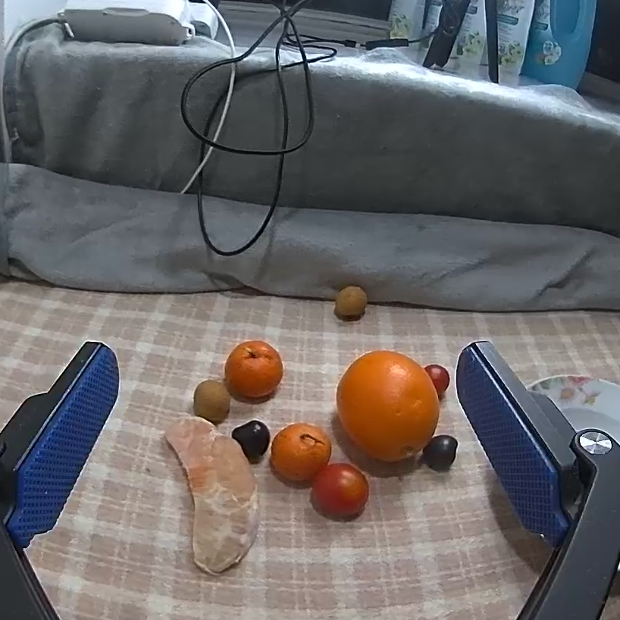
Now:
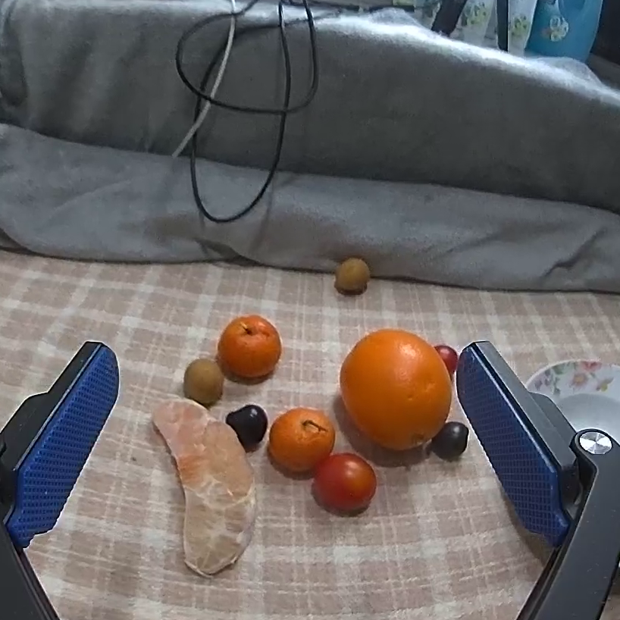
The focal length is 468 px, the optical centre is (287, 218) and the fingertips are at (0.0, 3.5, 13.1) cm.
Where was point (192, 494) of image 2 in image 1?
[201, 500]
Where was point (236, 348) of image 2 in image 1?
[241, 370]
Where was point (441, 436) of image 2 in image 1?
[430, 449]
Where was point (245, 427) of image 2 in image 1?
[249, 440]
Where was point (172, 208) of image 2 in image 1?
[181, 243]
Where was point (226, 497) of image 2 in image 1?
[231, 502]
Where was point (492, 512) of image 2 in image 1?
[480, 518]
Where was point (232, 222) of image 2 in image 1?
[237, 254]
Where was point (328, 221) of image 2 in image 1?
[327, 252]
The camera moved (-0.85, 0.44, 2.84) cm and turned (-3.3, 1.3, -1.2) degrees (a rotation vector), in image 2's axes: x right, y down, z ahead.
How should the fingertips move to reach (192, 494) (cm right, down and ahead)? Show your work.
Match in image 1: (201, 500)
Lens distortion: too large to triangulate
Depth by eye ≈ 20.1 cm
Right of the camera ≈ -4.7 cm
Down from the camera ≈ 13.8 cm
Offset = (right, down, depth) - fingertips = (-4.7, 13.8, 20.1) - (0.0, 3.5, 13.1) = (-4.7, 10.3, 7.0) cm
Between the fingers? no
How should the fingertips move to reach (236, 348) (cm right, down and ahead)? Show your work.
Match in image 1: (241, 370)
Lens distortion: small
Corrected for the turn = (241, 370) rotated by (3.3, -1.3, 1.2) degrees = (228, 340)
Disparity in x = 228 - 236 = -8 px, too small to triangulate
Depth by eye ≈ 28.2 cm
Right of the camera ≈ -3.2 cm
Down from the camera ≈ 8.1 cm
Offset = (right, down, depth) - fingertips = (-3.2, 8.1, 28.2) - (0.0, 3.5, 13.1) = (-3.2, 4.6, 15.1) cm
Between the fingers? no
